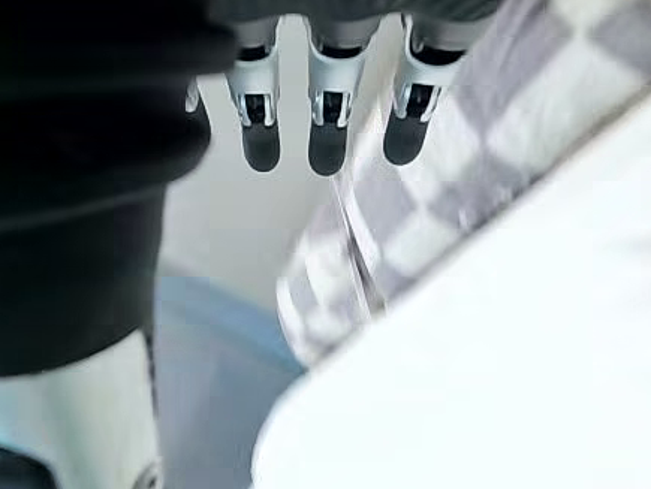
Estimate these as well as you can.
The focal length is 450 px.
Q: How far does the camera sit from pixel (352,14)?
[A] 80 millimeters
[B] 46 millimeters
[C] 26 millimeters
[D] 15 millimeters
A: [A]
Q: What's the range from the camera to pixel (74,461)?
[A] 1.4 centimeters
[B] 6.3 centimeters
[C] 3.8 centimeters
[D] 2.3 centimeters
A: [B]
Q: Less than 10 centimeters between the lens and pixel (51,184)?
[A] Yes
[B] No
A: [A]
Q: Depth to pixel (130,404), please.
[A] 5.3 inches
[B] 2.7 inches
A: [B]
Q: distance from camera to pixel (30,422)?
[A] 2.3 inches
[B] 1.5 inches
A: [A]
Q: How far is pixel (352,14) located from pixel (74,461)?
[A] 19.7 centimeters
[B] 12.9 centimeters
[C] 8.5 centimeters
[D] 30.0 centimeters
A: [C]
